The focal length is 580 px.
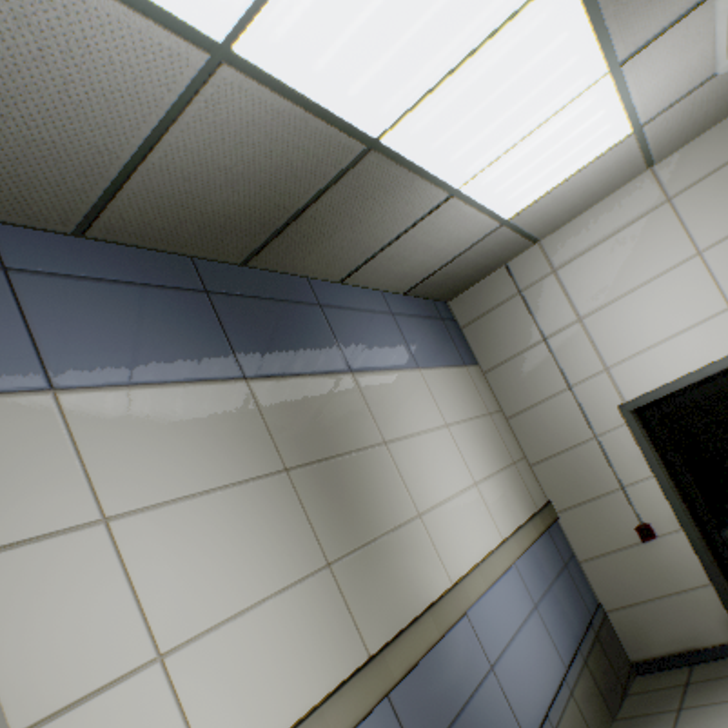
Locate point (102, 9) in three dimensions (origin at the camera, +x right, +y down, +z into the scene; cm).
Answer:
(-72, -95, 173)

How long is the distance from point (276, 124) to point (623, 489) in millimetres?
4246

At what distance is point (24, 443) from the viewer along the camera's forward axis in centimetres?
185

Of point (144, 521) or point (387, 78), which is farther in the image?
point (387, 78)

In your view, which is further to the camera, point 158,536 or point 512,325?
point 512,325

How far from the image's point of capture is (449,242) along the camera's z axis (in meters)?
4.47

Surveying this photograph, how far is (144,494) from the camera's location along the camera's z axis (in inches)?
82.3

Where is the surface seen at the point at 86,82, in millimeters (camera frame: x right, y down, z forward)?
(-855, -844, 1900)

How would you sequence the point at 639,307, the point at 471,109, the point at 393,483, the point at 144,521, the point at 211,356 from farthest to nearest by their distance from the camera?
the point at 639,307 > the point at 393,483 > the point at 471,109 > the point at 211,356 > the point at 144,521

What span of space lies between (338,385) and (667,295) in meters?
3.07

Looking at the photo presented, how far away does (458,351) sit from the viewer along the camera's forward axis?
5525 millimetres

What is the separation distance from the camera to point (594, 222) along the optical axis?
5.25 meters

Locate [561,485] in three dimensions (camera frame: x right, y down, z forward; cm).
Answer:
(184, 116, 536)

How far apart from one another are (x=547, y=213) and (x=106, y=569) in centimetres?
423

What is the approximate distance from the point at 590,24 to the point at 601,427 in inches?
130

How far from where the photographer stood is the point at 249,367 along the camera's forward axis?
117 inches

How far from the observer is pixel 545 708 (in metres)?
3.52

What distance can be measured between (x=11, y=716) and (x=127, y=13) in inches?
77.2

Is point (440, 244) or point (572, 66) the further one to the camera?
point (440, 244)

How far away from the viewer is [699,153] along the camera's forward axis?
4872 millimetres

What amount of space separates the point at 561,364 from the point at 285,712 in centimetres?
414

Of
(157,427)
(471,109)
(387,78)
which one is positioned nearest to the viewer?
(157,427)

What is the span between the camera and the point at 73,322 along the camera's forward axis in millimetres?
2267
